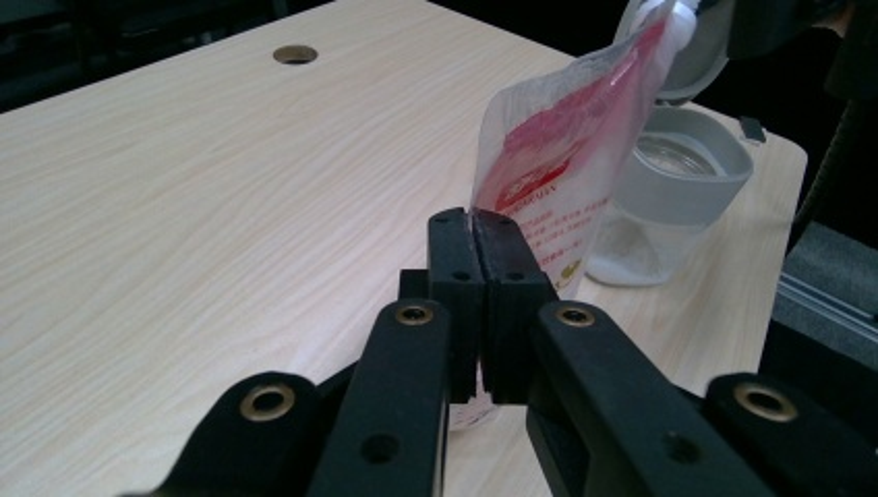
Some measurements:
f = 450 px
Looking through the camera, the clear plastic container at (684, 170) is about 30.6 cm away.
